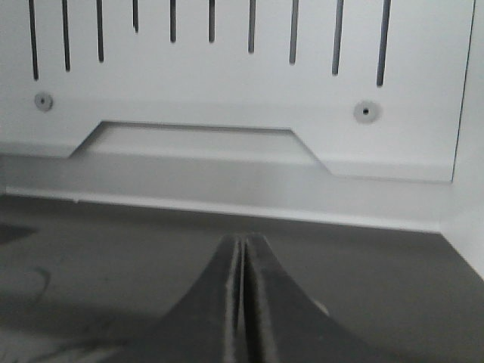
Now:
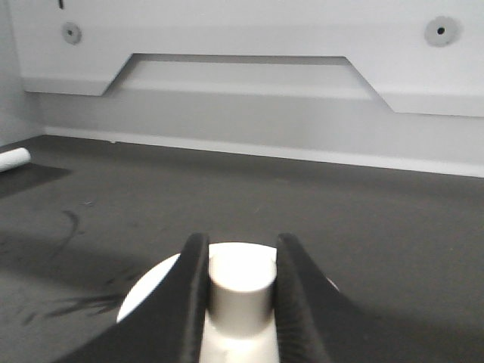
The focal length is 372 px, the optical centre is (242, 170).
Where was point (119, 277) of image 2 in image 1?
[95, 326]
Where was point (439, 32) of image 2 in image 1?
[364, 112]
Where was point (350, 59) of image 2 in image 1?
[295, 131]
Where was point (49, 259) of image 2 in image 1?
[25, 312]
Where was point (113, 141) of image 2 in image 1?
[76, 201]
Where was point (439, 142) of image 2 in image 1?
[370, 201]
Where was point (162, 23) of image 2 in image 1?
[132, 96]
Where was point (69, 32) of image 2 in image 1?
[42, 101]
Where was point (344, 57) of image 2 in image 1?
[289, 130]
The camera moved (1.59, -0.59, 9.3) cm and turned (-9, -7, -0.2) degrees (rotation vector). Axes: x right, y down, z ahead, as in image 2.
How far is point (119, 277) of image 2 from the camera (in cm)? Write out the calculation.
Same point in image 1: (95, 326)
Lens distortion: small
Without the rotation = (95, 326) rotated by (9, 7, 0.2) degrees = (151, 256)
Parallax in x = 151 − 119 = 32 px
Pixels from centre = 151 − 242 = -91 px
Depth = (focal length × move right − pixels from centre × move ahead) ÷ parallax = (372 × 1.59 − (-91) × 9.3) ÷ 32 = (591.48 − (-846.3)) ÷ 32 = 1437.78 ÷ 32 = 44.9 cm
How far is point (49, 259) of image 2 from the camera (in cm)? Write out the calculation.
Same point in image 1: (25, 312)
Lens distortion: small
Without the rotation = (25, 312) rotated by (9, 7, 0.2) degrees = (90, 242)
Parallax in x = 90 − 49 = 41 px
Pixels from centre = 90 − 242 = -152 px
Depth = (focal length × move right − pixels from centre × move ahead) ÷ parallax = (372 × 1.59 − (-152) × 9.3) ÷ 41 = (591.48 − (-1413.6)) ÷ 41 = 2005.08 ÷ 41 = 48.9 cm
